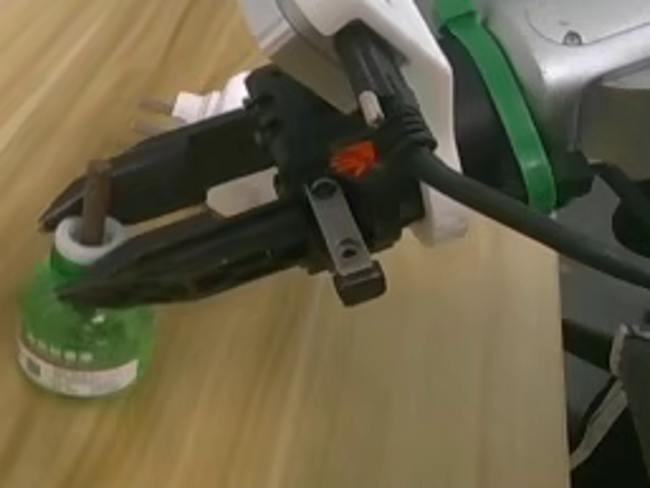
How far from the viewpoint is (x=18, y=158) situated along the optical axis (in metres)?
0.383

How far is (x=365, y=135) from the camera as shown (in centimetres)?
24.8

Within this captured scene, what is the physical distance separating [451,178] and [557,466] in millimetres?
159

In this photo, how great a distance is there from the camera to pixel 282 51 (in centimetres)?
23.5

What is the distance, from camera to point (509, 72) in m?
0.277

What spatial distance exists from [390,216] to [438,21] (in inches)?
2.55

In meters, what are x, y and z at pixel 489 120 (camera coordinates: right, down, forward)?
(0.042, -0.033, 0.273)

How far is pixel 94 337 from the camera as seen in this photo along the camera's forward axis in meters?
0.293

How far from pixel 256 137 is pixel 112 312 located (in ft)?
0.225

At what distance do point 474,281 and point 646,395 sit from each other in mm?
310

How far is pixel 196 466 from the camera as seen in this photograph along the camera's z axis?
298 mm

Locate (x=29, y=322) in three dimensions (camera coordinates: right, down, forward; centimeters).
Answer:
(-9.0, 2.3, 29.6)

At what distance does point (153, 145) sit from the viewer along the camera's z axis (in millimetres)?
283

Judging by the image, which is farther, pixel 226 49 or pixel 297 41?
pixel 226 49

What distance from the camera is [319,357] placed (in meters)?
0.353

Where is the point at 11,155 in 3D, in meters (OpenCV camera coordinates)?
(-0.124, -0.035, 0.383)

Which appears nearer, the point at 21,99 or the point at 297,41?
the point at 297,41

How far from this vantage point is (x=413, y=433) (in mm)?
340

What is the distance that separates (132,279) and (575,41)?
13.5cm

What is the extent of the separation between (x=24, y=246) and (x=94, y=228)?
0.078 m

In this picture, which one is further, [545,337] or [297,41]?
[545,337]
